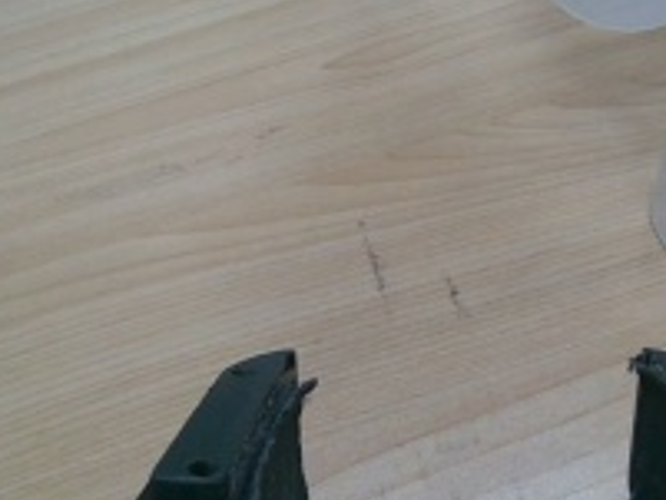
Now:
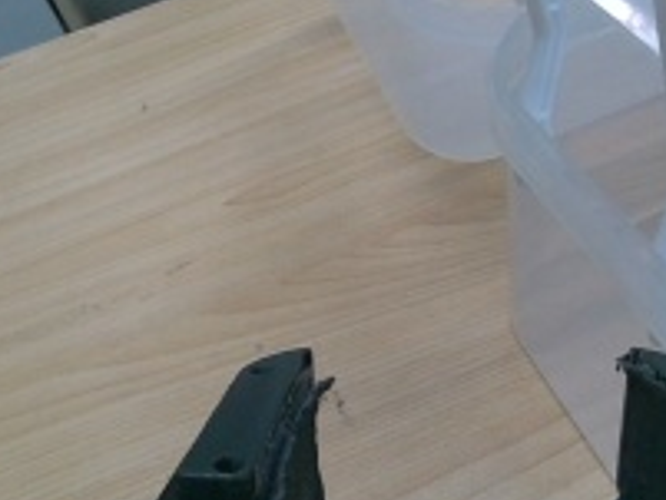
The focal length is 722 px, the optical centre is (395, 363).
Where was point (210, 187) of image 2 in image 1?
[307, 46]
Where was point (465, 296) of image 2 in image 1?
[599, 186]
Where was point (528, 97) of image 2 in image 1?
out of view
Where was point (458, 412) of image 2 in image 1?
[590, 312]
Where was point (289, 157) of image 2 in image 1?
[398, 20]
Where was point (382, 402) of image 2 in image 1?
[502, 294]
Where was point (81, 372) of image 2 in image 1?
[160, 236]
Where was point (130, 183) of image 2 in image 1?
[217, 37]
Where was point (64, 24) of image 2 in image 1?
out of view
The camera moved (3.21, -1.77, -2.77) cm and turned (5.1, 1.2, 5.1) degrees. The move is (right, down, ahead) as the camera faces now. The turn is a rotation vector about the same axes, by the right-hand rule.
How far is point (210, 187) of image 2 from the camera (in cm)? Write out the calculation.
Same point in image 1: (307, 46)
Lens distortion: small
Corrected for the turn = (307, 46) rotated by (-5.1, -1.2, -5.1) degrees = (271, 128)
Disparity in x = 271 - 210 = 61 px
Pixels from centre = 271 - 395 = -124 px
Depth = (focal length × move right - pixels from centre × move ahead) / disparity = (722 × 3.21 - (-124) × (-2.77)) / 61 = (2317.62 - 343.48) / 61 = 1974.14 / 61 = 32.4 cm
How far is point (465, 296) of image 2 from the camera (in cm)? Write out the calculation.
Same point in image 1: (599, 186)
Lens distortion: small
Corrected for the turn = (599, 186) rotated by (-5.1, -1.2, -5.1) degrees = (566, 237)
Disparity in x = 566 - 465 = 101 px
Pixels from centre = 566 - 395 = 171 px
Depth = (focal length × move right - pixels from centre × move ahead) / disparity = (722 × 3.21 - 171 × (-2.77)) / 101 = (2317.62 - (-473.67)) / 101 = 2791.29 / 101 = 27.6 cm
